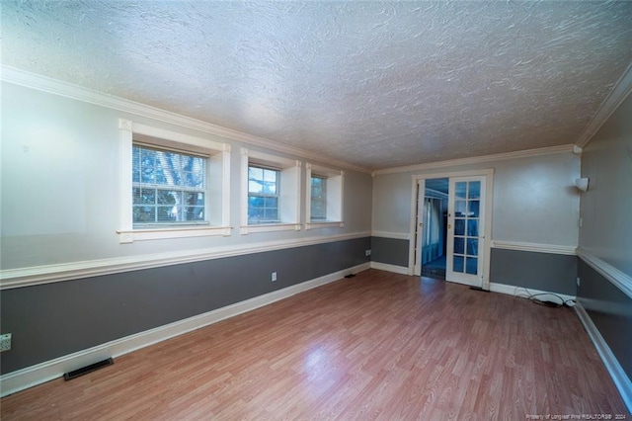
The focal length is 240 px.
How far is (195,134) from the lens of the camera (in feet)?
8.93

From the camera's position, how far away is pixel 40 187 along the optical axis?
1874mm

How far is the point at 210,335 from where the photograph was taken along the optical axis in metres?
2.61

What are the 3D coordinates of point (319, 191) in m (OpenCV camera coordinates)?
(0.07, -0.38, 4.80)

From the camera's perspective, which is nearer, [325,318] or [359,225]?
[325,318]

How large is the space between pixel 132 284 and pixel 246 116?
199 cm

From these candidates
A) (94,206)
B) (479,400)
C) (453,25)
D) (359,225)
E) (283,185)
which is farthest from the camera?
(359,225)

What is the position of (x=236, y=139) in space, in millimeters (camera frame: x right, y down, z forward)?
(-1015, -901, 3080)

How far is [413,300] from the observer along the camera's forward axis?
12.0ft

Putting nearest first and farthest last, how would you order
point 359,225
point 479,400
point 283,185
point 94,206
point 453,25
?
point 453,25 < point 479,400 < point 94,206 < point 283,185 < point 359,225

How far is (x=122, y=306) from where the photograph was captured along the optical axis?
2252mm

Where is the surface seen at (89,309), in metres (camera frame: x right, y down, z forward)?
(-1.96, 0.86, 2.09)

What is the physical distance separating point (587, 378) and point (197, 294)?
12.1ft

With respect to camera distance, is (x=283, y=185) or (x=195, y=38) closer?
(x=195, y=38)

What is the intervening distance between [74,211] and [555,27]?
3514 millimetres

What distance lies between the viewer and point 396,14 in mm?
1211

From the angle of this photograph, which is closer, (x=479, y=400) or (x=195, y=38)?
(x=195, y=38)

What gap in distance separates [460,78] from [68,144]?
123 inches

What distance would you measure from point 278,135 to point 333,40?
188 centimetres

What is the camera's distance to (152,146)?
2.63 metres

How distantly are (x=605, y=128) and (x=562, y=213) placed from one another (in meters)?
1.66

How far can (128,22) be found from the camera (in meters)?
1.30

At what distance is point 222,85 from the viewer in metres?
1.94
